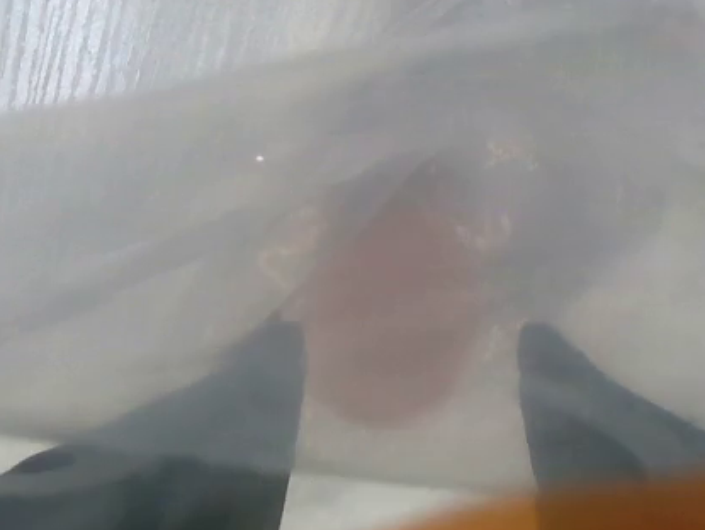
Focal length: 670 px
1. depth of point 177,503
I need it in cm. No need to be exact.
Looks like 8 centimetres.
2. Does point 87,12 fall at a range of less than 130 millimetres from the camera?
No
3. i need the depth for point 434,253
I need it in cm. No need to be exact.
Approximately 20 centimetres.
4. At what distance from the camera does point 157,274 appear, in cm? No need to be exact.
Close to 21 centimetres.
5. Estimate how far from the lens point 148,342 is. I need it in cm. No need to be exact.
Depth: 22 centimetres.
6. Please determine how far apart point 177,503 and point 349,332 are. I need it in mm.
I'd say 140 millimetres.
